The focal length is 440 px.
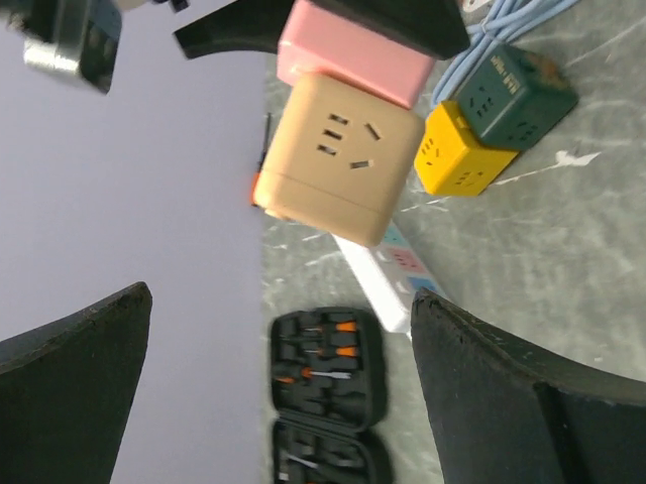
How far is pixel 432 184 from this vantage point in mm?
390

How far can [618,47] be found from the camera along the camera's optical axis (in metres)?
0.326

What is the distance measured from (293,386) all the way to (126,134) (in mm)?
498

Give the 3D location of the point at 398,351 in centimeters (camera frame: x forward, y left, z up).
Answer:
(49.3, -8.3, -12.3)

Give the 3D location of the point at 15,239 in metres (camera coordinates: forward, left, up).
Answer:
(0.612, 0.453, 0.004)

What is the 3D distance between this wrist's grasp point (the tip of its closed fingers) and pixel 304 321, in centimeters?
47.9

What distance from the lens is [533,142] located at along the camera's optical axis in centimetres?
36.7

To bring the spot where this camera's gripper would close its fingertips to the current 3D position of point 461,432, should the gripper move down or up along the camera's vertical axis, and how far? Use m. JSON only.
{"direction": "down", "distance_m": 0.026}

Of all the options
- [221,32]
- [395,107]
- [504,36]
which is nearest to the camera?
[395,107]

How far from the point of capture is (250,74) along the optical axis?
87.6 centimetres

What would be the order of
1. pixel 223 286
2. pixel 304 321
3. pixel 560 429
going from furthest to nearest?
pixel 223 286
pixel 304 321
pixel 560 429

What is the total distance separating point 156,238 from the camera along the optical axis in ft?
2.387

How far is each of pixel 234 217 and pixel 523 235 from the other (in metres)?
0.550

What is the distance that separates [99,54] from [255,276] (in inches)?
25.38

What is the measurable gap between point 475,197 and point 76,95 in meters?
0.639

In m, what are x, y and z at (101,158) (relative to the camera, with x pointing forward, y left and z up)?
(0.695, 0.365, 0.137)

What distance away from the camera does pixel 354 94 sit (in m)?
0.172

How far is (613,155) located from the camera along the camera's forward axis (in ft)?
1.059

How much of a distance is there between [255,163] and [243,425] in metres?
0.488

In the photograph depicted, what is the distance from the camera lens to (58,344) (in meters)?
0.090

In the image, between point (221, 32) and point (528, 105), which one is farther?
point (528, 105)

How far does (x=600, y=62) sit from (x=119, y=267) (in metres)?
0.667

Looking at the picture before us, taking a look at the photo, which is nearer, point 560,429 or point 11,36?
point 560,429

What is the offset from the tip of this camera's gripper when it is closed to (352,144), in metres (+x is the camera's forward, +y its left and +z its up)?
(0.026, -0.026, 0.057)

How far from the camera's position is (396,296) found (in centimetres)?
39.2

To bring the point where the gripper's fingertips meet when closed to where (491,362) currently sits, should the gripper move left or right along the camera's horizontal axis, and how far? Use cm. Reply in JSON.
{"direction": "right", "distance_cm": 4.8}

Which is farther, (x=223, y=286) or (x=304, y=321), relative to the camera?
(x=223, y=286)
